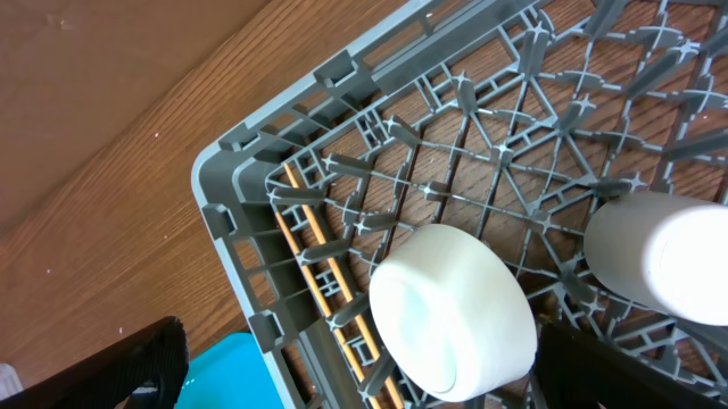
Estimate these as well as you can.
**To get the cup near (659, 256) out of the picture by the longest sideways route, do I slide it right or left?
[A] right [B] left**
B

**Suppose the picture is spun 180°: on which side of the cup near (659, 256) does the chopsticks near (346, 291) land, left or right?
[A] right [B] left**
A

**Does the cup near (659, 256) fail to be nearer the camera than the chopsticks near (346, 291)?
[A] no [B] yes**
A

